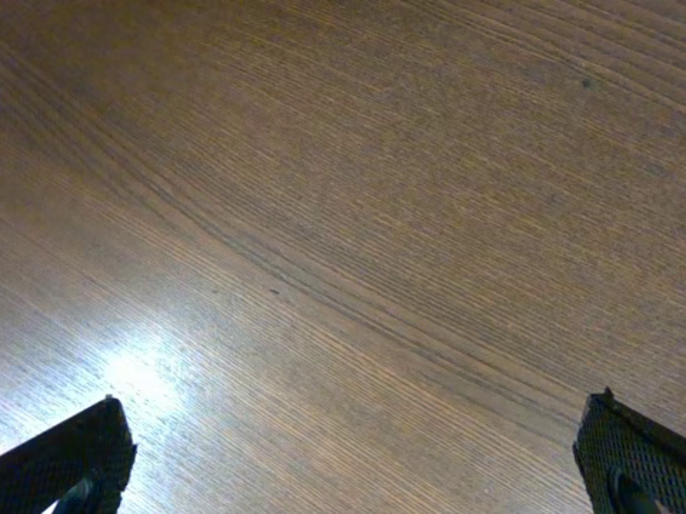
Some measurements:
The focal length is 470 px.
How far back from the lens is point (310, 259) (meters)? about 0.264 m
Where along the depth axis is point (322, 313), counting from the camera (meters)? about 0.263 m
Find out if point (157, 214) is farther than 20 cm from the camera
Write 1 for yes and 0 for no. 1
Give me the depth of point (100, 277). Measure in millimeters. about 310 mm
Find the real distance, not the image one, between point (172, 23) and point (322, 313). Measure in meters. about 0.201 m
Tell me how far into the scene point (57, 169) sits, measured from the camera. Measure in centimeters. about 31.8 cm
